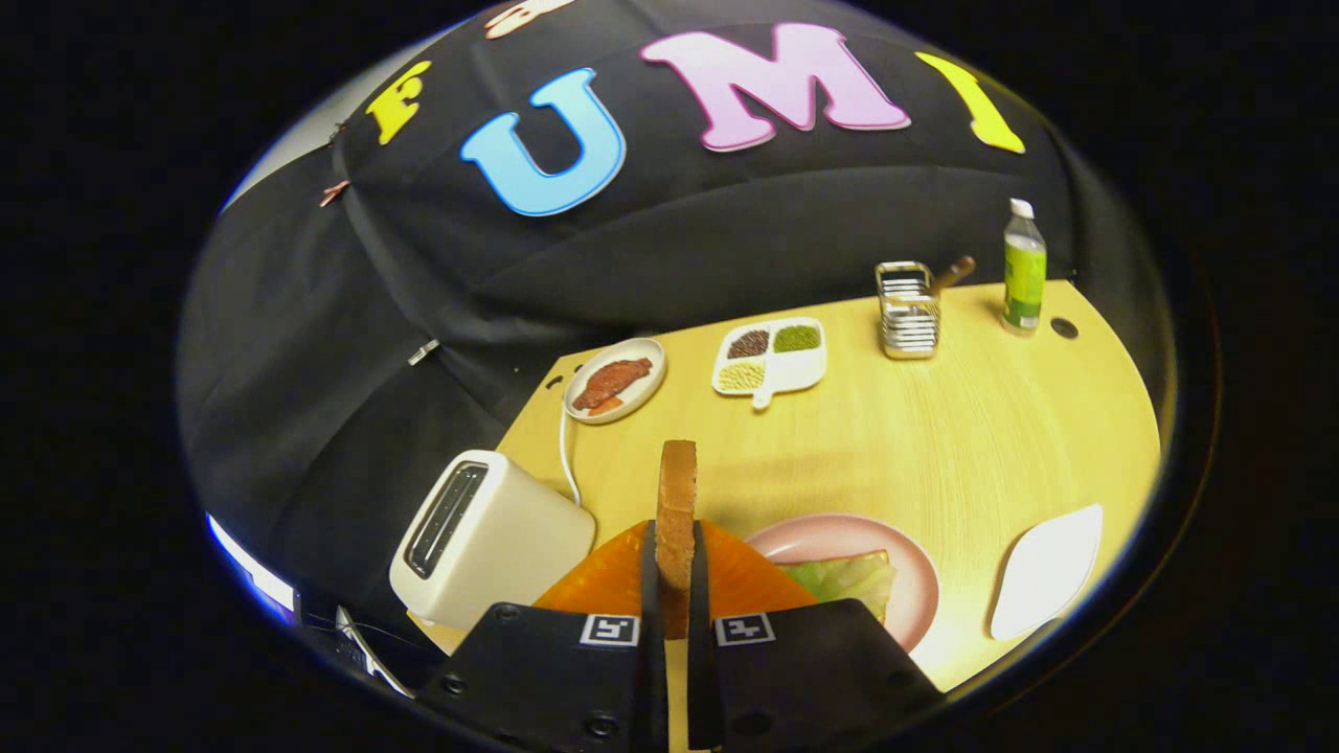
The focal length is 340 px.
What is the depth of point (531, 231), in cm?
56.6
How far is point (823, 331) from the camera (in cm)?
44.2
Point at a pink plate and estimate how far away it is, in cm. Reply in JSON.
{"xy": [830, 534], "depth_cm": 23.2}
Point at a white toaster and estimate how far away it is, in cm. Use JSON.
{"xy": [499, 534], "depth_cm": 23.7}
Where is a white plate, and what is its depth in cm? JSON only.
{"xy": [797, 367], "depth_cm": 40.8}
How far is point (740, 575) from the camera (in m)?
0.093
